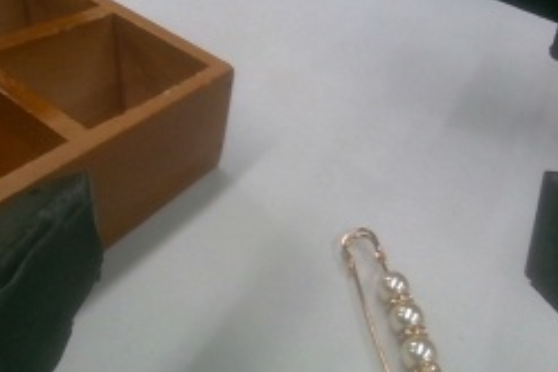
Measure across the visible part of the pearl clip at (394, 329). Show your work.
True size ≈ 2.0 cm
Edges: (371, 338), (424, 320)
Apparent size = √((424 - 371)² + (338 - 320)²) = 56 px
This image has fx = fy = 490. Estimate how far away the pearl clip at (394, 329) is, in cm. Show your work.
Distance from the camera = focal length × true size / apparent size = 490 × 2.0 / 56 = 17.5 cm
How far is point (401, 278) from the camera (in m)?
0.18
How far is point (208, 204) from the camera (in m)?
0.20
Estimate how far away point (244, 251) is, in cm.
18.6
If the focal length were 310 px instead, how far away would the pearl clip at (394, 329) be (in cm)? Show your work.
Distance from the camera = focal length × true size / apparent size = 310 × 2.0 / 56 = 11.1 cm
